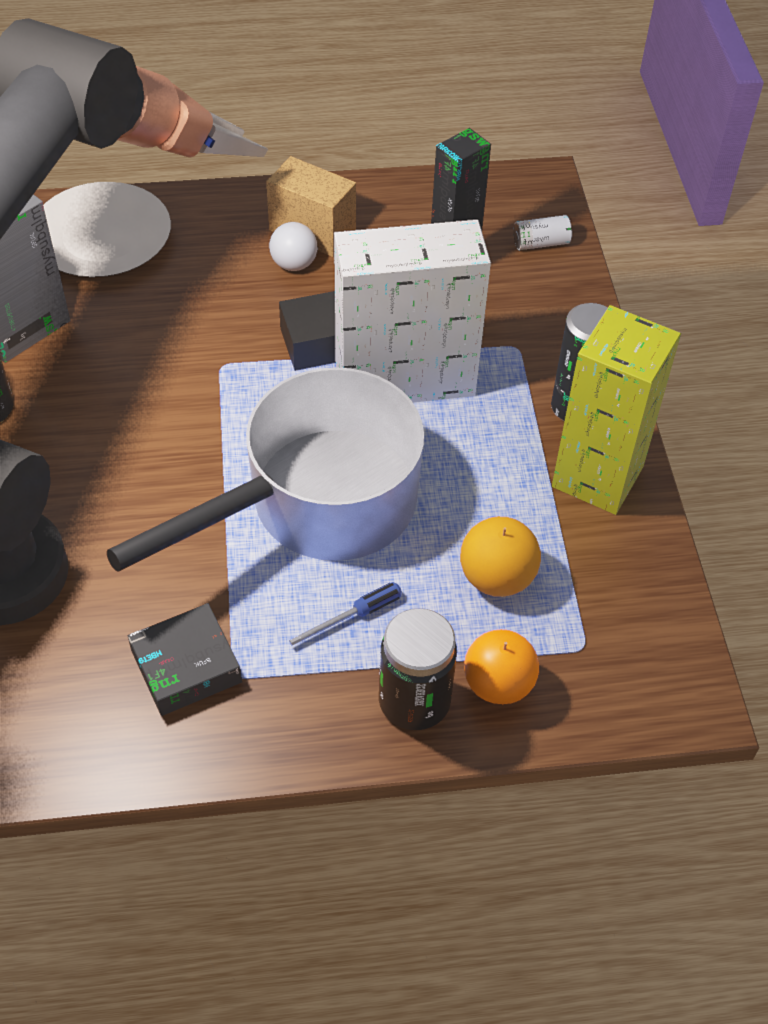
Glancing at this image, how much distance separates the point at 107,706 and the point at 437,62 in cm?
204.2

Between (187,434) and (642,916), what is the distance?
90.3 centimetres

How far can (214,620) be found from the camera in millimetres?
1238

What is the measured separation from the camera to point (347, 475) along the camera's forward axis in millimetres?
1372

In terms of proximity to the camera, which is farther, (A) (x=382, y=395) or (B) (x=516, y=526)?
(A) (x=382, y=395)

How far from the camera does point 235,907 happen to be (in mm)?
1774

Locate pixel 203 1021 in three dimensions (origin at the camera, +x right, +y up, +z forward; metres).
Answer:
(-0.226, -0.638, 1.687)

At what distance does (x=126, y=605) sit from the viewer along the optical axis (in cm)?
128.1

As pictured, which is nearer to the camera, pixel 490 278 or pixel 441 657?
pixel 441 657

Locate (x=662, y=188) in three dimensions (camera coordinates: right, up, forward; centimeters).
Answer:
(54.8, 63.6, 264.8)

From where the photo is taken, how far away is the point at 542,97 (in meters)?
2.811

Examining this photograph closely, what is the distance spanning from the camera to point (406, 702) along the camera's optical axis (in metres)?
1.164

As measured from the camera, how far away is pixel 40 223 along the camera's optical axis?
1.378 meters

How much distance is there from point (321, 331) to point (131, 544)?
377 mm

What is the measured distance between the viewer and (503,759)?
1.194 meters

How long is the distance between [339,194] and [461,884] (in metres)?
0.913

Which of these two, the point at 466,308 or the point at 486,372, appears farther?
the point at 486,372
